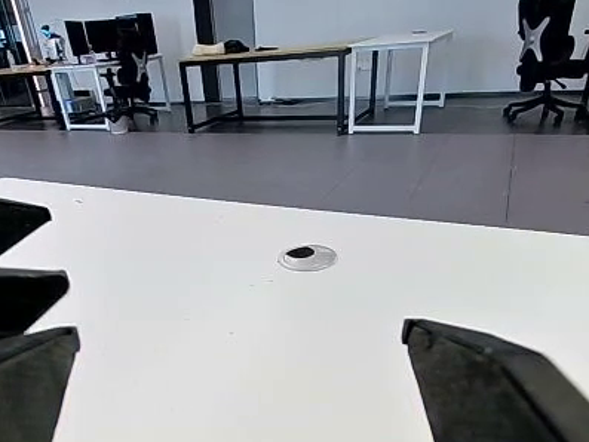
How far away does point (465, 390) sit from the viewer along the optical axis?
0.08 m

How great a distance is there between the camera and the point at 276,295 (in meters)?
0.36

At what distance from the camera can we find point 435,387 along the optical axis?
88mm

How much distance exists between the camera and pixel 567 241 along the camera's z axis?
0.41 meters

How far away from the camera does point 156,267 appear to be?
0.42 metres

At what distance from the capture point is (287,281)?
380 millimetres

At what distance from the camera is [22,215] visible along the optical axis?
0.18 metres

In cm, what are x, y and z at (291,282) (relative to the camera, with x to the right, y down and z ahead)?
(-0.3, 5.3, 37.9)

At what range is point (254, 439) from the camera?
23.0 centimetres

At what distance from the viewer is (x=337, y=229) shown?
466 mm
